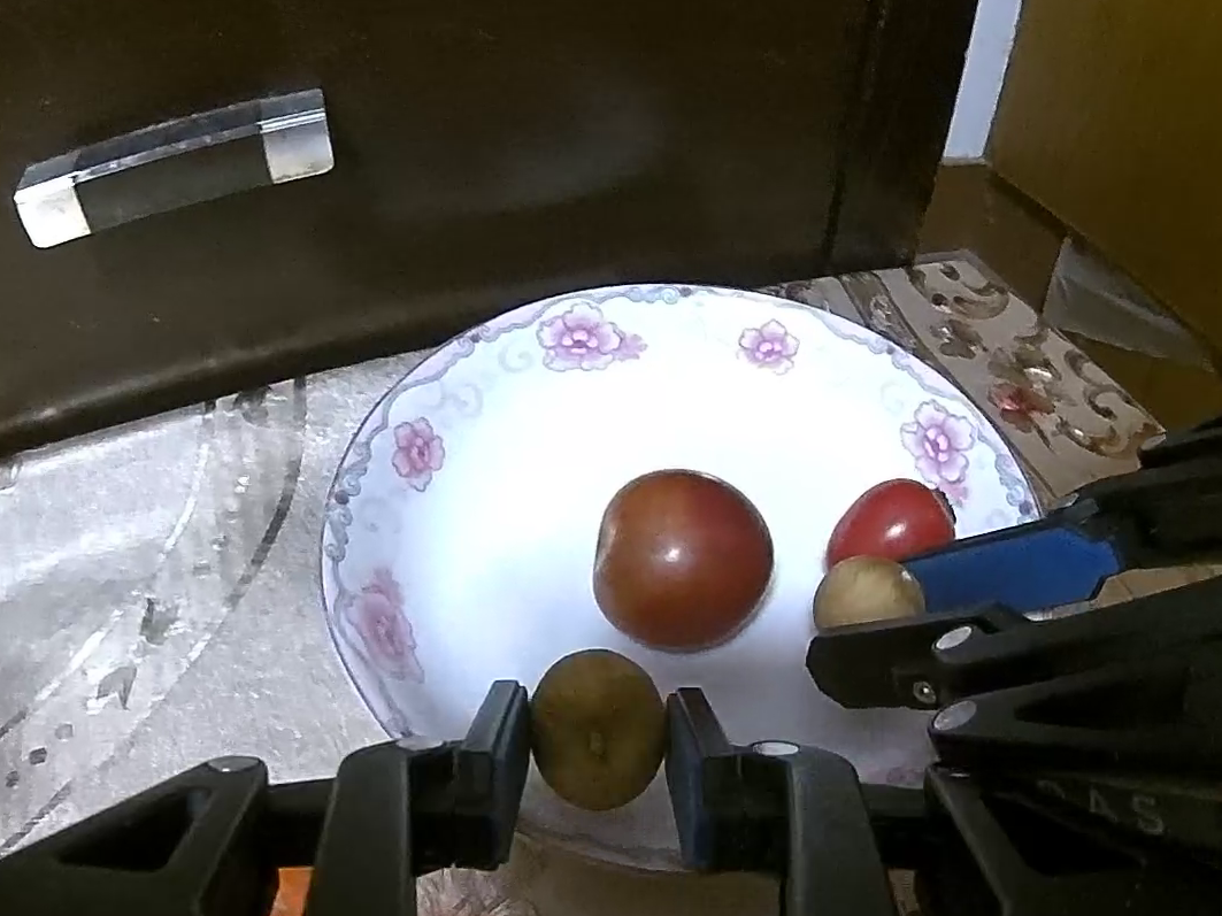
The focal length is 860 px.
Prompt: If a loop walks image rows from top to bottom, which of the small bright red tomato @ (886, 517) or the small brown-green round fruit @ (597, 724) does it hit last?
Response: the small brown-green round fruit

Prompt: Suppose the picture is spun 180°: on which side of the small brown-green round fruit @ (597, 724) does the small bright red tomato @ (886, 517) land, right or left?
Response: left

Prompt: If the photo were flipped upside down, which of the small brown-green round fruit @ (597, 724) or the small bright red tomato @ (886, 517) would end up nearer the bottom edge?
Response: the small bright red tomato

Prompt: If someone pokes the left side of the small bright red tomato @ (886, 517) from the camera's perspective, does it slide closer or farther with respect to the large dark red tomato @ (684, 559)?
Response: farther

Prompt: If the only one of the small brown-green round fruit @ (597, 724) and the small bright red tomato @ (886, 517) left unmoved is the one nearest the lens, is the small bright red tomato @ (886, 517) left unmoved?
Response: no

